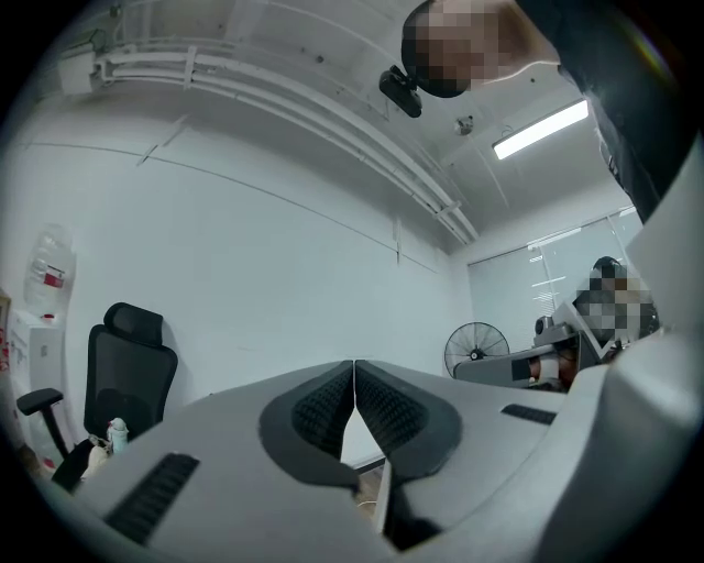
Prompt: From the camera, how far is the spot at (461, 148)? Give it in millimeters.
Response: 1688

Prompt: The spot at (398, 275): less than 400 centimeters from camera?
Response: Yes.

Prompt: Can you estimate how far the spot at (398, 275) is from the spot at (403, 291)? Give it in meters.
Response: 0.18

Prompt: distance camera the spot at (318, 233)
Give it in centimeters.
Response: 126

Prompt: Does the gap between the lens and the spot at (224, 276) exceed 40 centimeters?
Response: Yes.

